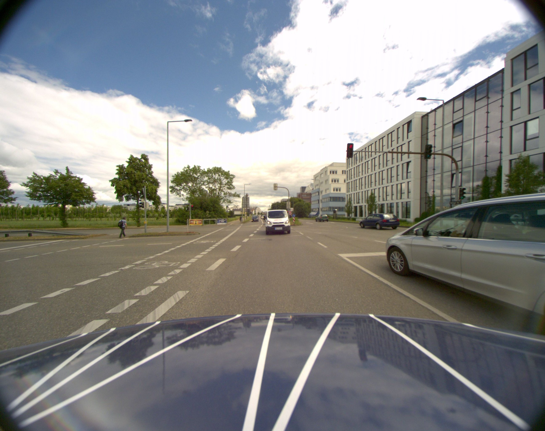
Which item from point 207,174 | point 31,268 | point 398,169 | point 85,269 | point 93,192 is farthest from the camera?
point 207,174

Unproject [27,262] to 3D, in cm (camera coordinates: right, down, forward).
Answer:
(-1124, 203, 872)

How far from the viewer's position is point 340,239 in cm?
1182

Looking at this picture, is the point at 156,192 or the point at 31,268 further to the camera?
the point at 156,192

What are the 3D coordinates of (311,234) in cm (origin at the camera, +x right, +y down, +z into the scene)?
(302, 132, 1523)

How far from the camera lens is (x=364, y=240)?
11.1 metres

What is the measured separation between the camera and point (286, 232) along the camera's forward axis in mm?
17815

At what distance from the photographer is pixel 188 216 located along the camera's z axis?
34120 mm

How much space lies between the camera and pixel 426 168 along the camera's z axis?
32513 mm

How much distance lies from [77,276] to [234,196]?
138 ft

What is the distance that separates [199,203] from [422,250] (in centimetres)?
3700

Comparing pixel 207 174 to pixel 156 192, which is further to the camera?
pixel 207 174

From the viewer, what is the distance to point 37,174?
1031 inches

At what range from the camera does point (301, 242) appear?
11098mm

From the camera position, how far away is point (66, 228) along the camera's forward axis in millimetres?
26447

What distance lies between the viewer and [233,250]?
9485mm

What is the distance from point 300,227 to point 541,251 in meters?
19.1

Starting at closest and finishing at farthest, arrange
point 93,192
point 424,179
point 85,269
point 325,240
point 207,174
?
point 85,269 → point 325,240 → point 93,192 → point 424,179 → point 207,174

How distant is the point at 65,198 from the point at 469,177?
60617mm

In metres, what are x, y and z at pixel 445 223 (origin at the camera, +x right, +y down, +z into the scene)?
(3.16, 0.10, 3.52)

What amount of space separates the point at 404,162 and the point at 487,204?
14409mm

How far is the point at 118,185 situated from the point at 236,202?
80.3ft

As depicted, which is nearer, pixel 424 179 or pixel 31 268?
pixel 31 268
